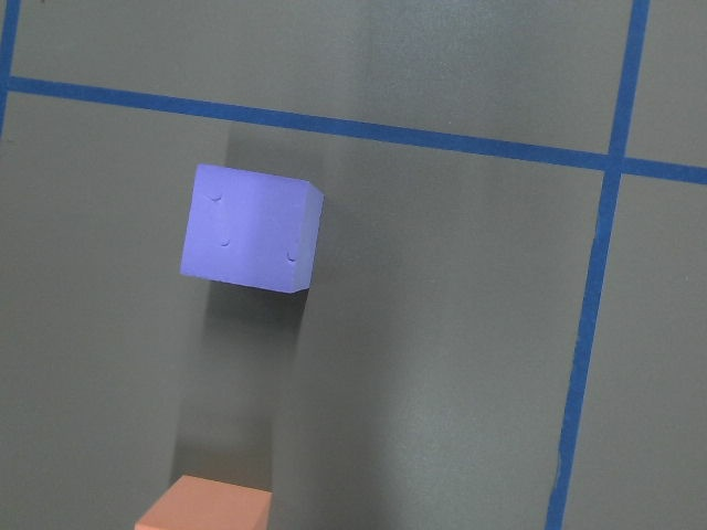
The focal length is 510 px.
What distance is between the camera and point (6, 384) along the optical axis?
1.130ft

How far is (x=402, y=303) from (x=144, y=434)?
0.630 ft

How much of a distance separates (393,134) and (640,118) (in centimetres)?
15.1

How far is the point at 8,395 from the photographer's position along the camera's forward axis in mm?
344

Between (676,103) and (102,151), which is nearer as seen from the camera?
(676,103)

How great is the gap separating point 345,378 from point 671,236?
220 mm

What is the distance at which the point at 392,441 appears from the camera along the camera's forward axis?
1.067 ft

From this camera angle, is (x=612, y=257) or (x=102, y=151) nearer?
(x=612, y=257)

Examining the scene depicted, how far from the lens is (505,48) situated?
318mm

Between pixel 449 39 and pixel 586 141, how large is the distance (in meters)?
0.107

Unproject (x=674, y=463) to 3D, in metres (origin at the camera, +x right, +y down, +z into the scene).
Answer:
(0.197, 0.123, 0.312)

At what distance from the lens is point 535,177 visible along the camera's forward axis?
317 mm

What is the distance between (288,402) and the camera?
1.082 feet

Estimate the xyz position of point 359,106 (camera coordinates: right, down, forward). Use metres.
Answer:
(0.004, -0.100, 0.325)

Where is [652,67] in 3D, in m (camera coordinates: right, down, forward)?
(0.183, -0.120, 0.311)

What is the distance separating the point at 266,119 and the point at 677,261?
27.1 centimetres

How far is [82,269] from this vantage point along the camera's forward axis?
34.0 cm

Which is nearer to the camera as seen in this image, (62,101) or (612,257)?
(612,257)

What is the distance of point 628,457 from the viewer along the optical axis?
31.4 cm

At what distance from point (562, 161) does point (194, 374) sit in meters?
0.271

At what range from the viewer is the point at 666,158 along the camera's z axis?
311mm
